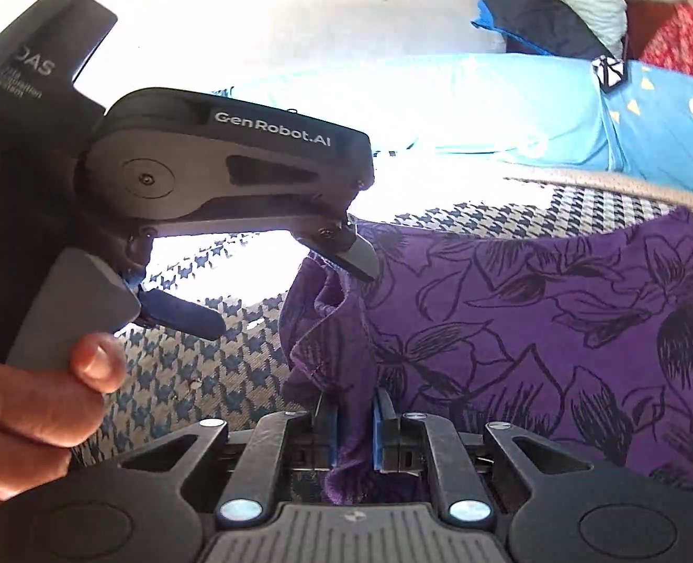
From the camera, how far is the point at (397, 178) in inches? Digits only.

19.6

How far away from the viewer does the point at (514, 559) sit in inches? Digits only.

1.6

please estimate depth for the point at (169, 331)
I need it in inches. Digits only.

11.0

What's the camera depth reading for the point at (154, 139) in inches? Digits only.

3.5

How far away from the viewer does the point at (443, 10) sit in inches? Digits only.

45.7

